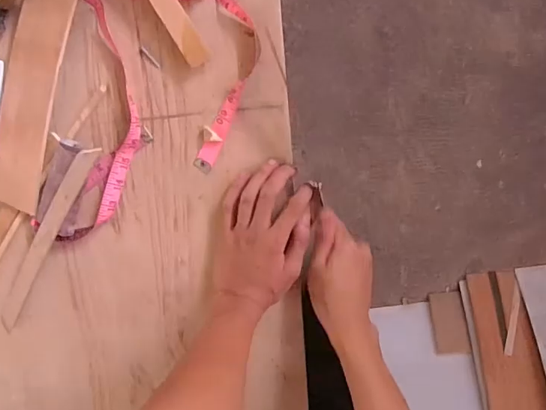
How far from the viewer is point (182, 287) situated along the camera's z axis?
0.533 meters

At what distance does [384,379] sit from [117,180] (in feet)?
1.181

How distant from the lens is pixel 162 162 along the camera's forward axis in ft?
1.652

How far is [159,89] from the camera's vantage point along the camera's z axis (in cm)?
48.8

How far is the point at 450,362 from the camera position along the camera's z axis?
45.21 inches

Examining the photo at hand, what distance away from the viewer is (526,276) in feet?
3.996

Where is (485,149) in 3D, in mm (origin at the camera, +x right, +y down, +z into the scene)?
(626, -161, 1252)

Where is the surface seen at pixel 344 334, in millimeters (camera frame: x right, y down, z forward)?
(72, 132, 454)

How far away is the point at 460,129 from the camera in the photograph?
1.263 meters

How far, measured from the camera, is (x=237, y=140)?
0.495m

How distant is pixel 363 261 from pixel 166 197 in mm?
229

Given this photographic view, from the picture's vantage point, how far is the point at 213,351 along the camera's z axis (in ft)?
1.170

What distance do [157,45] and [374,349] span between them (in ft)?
1.316

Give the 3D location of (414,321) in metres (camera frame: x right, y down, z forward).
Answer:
(0.409, 0.338, 1.265)

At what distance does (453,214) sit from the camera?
1267mm
